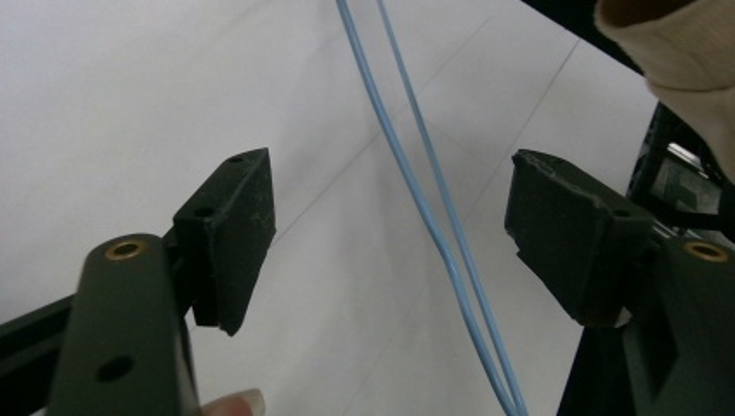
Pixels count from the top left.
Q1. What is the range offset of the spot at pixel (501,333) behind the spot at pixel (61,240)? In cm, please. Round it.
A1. About 4cm

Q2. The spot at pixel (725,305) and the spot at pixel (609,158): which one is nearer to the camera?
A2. The spot at pixel (725,305)

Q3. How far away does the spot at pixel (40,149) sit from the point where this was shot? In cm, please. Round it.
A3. About 22cm

